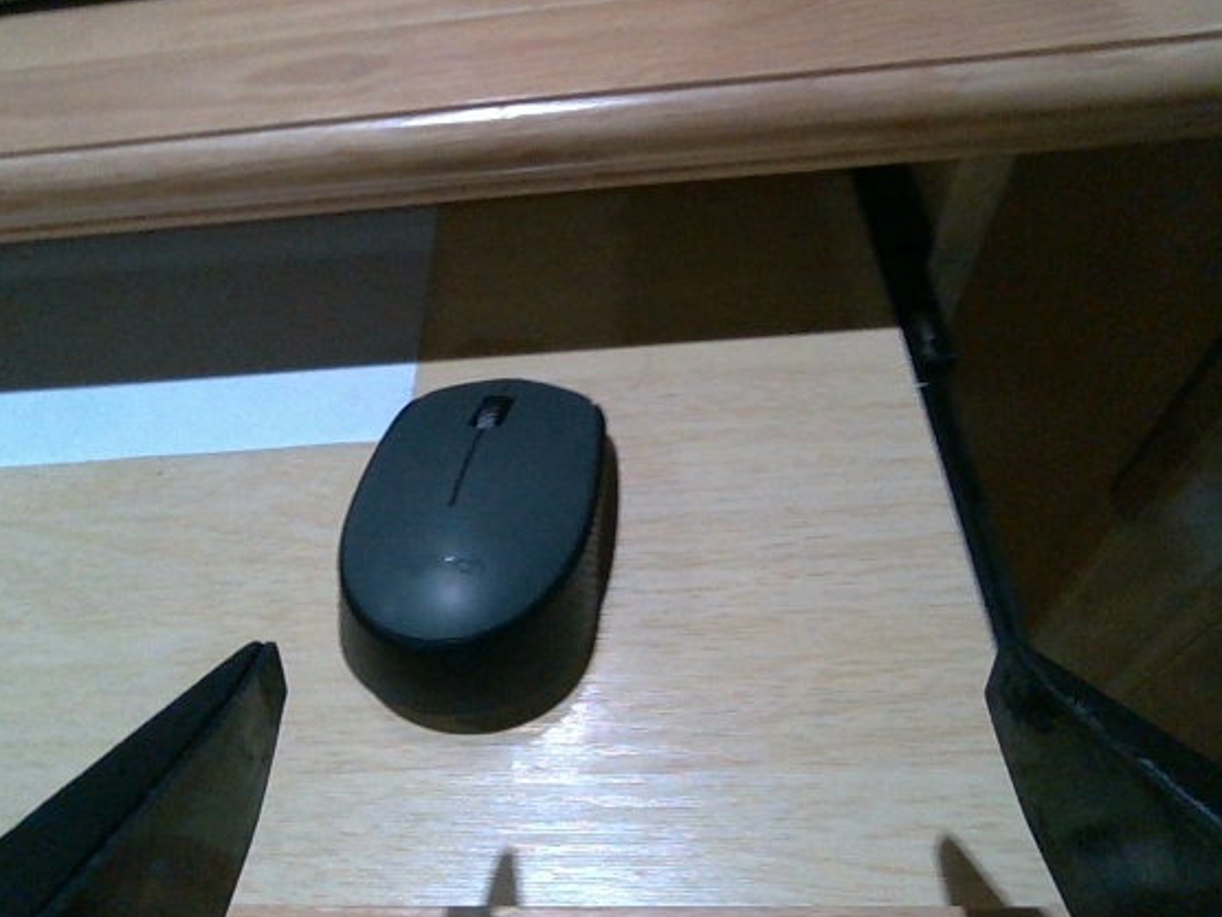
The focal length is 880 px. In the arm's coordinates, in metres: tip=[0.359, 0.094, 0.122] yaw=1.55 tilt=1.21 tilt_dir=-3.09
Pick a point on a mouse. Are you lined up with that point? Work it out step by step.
Mouse: at (473, 548)
Where the gripper would land if lowered straight down: (669, 876)
Offset right in the picture ~ -0.035 m
Offset up in the picture ~ 0.061 m
Picture right, in the arm's axes = (cos(yaw), sin(yaw)) = (cos(1.55), sin(1.55)) = (0.021, 1.000)
Picture up, in the arm's axes = (-sin(yaw), cos(yaw)) = (-1.000, 0.021)
Move = offset right * picture right + offset up * picture up = -0.035 * (0.021, 1.000) + 0.061 * (-1.000, 0.021) = (-0.062, -0.034) m
Target = tip + move = (0.359, 0.094) + (-0.062, -0.034) = (0.297, 0.060) m
Distance to move = sqrt((-0.062)**2 + (-0.034)**2) = 0.071 m
Lined up (within 0.02 m)? 0.071 >= 0.02, so no
